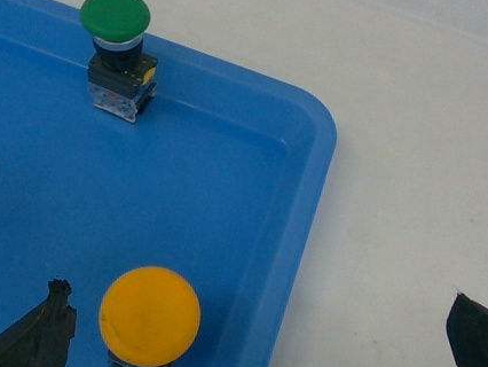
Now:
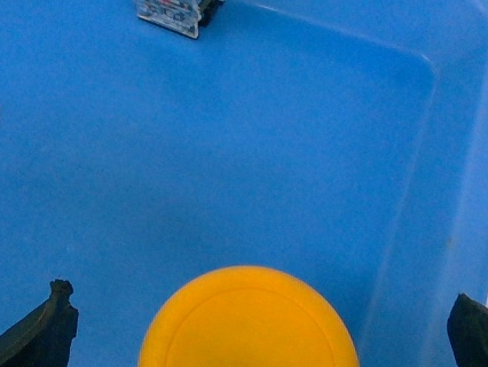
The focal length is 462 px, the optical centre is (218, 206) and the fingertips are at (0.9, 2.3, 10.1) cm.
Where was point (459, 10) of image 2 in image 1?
[298, 115]
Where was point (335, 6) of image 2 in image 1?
[225, 104]
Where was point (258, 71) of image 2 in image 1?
[174, 145]
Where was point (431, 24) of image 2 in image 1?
[283, 121]
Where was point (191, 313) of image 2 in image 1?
[125, 286]
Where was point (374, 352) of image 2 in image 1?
[233, 324]
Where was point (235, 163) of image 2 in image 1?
[156, 206]
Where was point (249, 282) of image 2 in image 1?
[154, 273]
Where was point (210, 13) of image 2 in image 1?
[143, 105]
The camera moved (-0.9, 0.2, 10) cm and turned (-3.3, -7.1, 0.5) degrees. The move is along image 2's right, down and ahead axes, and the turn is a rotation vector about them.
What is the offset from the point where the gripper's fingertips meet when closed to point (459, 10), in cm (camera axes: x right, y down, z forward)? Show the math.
Match in image 1: (298, 115)
Lens distortion: small
Without the rotation = (298, 115) rotated by (3.3, 7.1, -0.5) degrees = (359, 83)
Shift in x = 359 − 459 = -100 px
Pixels from centre = 359 − 218 = 141 px
Depth = (focal length × move right − pixels from centre × move ahead) ÷ shift = (462 × (-0.9) − 141 × 10) ÷ (-100) = (-415.8 − 1410) ÷ (-100) = -1825.8 ÷ (-100) = 18.3 cm
Right of the camera ≈ 9.7 cm
Down from the camera ≈ -7.8 cm
From the fingertips = (right, down, depth) − fingertips = (9.7, -7.8, 18.3) − (0.9, 2.3, 10.1) = (8.8, -10.1, 8.2) cm
Between the fingers? no
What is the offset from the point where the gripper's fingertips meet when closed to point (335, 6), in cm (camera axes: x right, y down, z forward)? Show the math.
Match in image 1: (225, 104)
Lens distortion: small
Without the rotation = (225, 104) rotated by (3.3, 7.1, -0.5) degrees = (282, 74)
Shift in y = 74 − 6 = 68 px
Pixels from centre = 74 − 206 = -132 px
Depth = (focal length × move down − pixels from centre × move ahead) ÷ shift = (462 × 0.2 − (-132) × 10) ÷ 68 = (92.4 − (-1320)) ÷ 68 = 1412.4 ÷ 68 = 20.8 cm
Right of the camera = (x − centre x) × depth ÷ focal length = (335 − 218) × 20.8 ÷ 462 = 5.3 cm
Down from the camera = (y − centre y) × depth ÷ focal length = (6 − 206) × 20.8 ÷ 462 = -9.0 cm
From the fingertips = (right, down, depth) − fingertips = (5.3, -9.0, 20.8) − (0.9, 2.3, 10.1) = (4.4, -11.3, 10.7) cm
Between the fingers? no
